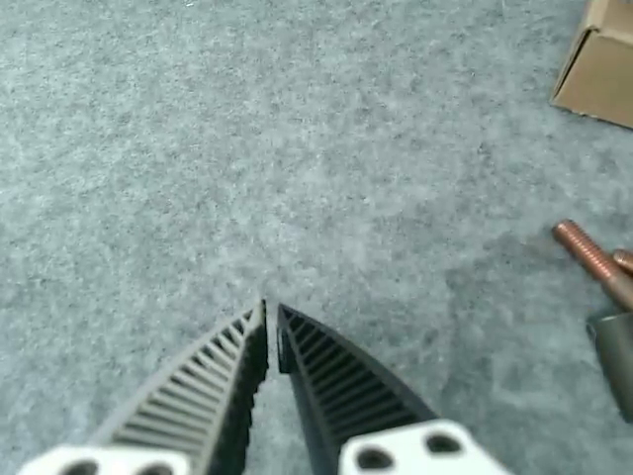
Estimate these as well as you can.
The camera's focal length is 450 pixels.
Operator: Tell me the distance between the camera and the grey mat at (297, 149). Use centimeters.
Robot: 20.2 cm
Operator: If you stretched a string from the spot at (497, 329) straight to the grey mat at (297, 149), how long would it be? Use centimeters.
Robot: 11.1 cm
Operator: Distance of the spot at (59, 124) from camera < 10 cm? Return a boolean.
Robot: false
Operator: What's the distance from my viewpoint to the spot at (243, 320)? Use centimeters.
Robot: 11.3 cm
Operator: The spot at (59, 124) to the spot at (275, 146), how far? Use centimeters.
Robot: 10.9 cm
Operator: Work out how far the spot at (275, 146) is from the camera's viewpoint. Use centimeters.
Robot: 20.3 cm
